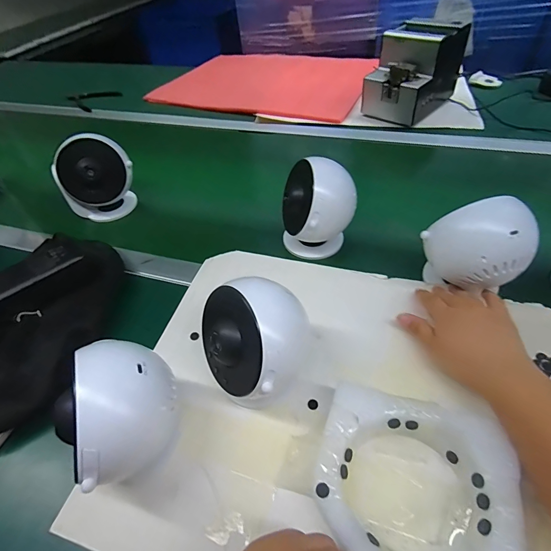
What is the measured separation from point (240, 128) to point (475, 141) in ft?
1.59

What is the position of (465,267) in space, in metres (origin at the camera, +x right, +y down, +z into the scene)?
(0.199, -0.009, 0.363)

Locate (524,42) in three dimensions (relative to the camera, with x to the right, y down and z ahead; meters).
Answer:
(0.649, -0.606, 0.903)

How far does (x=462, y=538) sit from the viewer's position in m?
0.26

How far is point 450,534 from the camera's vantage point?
0.27m

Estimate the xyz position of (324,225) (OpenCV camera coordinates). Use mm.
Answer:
(61, -62, 428)

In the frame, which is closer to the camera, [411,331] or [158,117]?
[411,331]

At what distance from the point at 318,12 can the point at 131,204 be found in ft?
2.61

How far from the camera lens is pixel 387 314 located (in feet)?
1.32

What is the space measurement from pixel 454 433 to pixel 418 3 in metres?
1.05

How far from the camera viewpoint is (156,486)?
30.7 cm

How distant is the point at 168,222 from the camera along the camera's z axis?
23.30 inches

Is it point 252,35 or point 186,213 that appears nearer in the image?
point 186,213

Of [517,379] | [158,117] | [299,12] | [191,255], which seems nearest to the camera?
[517,379]

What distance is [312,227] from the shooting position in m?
0.42

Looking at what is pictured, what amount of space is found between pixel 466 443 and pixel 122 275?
1.400ft

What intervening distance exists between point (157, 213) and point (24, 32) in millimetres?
1793

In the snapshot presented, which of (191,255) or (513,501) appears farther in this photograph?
(191,255)

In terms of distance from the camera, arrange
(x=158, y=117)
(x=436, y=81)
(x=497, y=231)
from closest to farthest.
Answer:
(x=497, y=231)
(x=436, y=81)
(x=158, y=117)

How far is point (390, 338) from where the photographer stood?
38.2 cm

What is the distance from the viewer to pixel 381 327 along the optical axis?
395 mm

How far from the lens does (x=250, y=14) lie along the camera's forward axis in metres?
1.01

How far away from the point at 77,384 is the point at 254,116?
71.4cm
